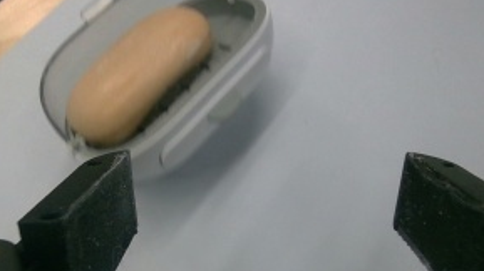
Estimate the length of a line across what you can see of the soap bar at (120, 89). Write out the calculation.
Physical size ≈ 8.6 cm
Edge pixels: (79, 133), (195, 12)
Apparent size = √((195 − 79)² + (133 − 12)²) = 168 px
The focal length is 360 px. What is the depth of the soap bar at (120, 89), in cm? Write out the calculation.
Distance = focal length × physical size ÷ apparent size = 360 × 8.6 ÷ 168 = 18.4 cm
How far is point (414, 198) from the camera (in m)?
0.098
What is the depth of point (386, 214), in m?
0.210
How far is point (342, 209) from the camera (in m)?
0.212
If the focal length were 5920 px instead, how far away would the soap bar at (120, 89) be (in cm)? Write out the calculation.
Distance = focal length × physical size ÷ apparent size = 5920 × 8.6 ÷ 168 = 303.0 cm
